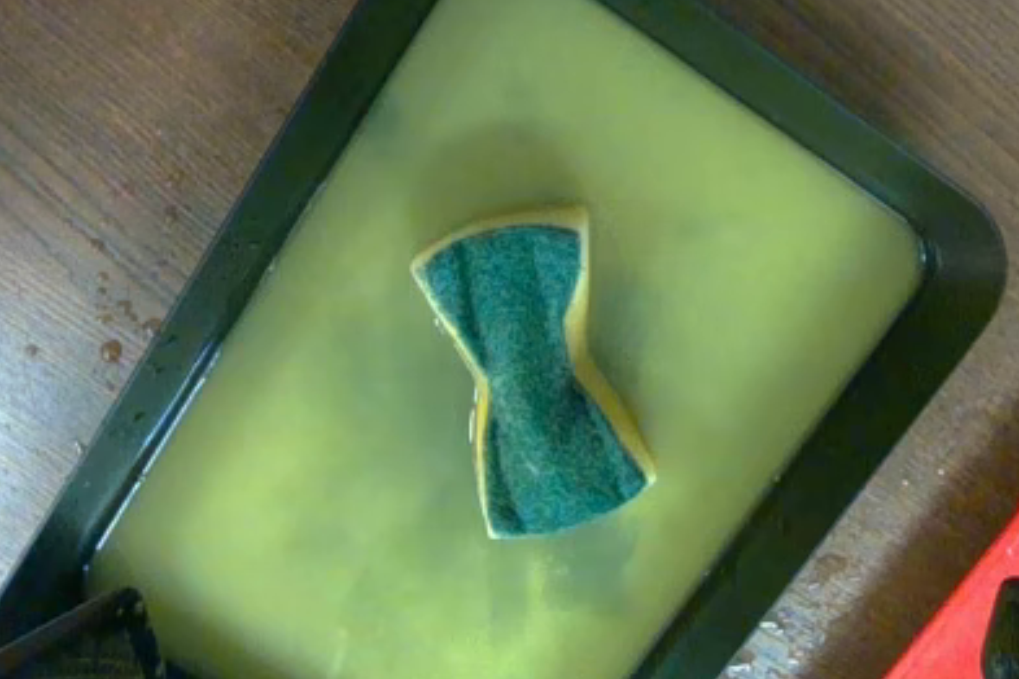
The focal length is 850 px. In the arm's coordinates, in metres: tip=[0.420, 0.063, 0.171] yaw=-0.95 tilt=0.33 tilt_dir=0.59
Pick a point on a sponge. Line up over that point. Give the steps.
Sponge: at (561, 460)
Going straight down, the gripper lands at: (570, 387)
Gap right in the image: about -0.002 m
Gap up in the image: about -0.020 m
Image right, in the arm's axes = (cos(yaw), sin(yaw)) = (cos(-0.95), sin(-0.95)) = (0.582, -0.813)
Image up, in the arm's axes = (-sin(yaw), cos(yaw)) = (0.813, 0.582)
Move = gap right * image right + gap up * image up = -0.002 * (0.582, -0.813) + (-0.020) * (0.813, 0.582) = (-0.017, -0.010) m
New position = tip + move = (0.420, 0.063) + (-0.017, -0.010) = (0.403, 0.053) m
Distance to move = sqrt((-0.017)^2 + (-0.010)^2) = 0.01972 m
Lined up to begin with (within 0.02 m)? 0.01972 < 0.02, so yes
